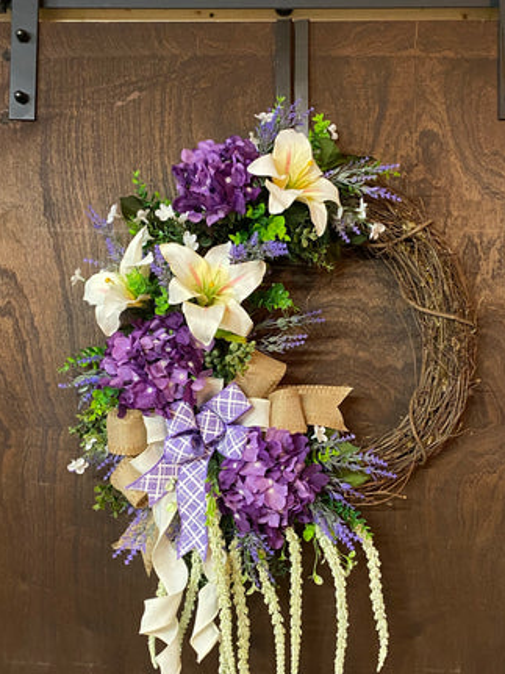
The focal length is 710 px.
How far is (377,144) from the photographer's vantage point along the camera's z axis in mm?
1231

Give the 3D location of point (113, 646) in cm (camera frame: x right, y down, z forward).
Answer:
(-24, 54, 121)

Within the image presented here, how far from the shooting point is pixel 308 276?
3.98ft

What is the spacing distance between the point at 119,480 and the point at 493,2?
1.02 m

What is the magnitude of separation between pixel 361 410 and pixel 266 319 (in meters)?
0.23

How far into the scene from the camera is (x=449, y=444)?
1203mm

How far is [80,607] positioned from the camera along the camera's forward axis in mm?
1216

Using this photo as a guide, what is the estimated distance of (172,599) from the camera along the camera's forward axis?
103 cm

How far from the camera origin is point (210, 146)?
1.08 meters

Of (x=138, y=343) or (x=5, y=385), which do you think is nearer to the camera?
(x=138, y=343)

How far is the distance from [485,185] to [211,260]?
0.52m

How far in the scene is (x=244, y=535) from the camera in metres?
1.03

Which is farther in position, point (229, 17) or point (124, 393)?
point (229, 17)

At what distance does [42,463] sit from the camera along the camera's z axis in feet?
4.07

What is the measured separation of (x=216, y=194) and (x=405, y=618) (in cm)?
77

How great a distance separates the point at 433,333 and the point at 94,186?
63cm

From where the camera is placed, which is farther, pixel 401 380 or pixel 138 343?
pixel 401 380

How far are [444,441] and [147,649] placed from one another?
2.06ft

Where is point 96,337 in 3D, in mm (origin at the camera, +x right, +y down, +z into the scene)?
(-271, 1, 1241)

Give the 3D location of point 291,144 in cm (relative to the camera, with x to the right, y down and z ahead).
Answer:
(6, -28, 106)

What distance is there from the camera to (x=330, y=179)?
1.14m
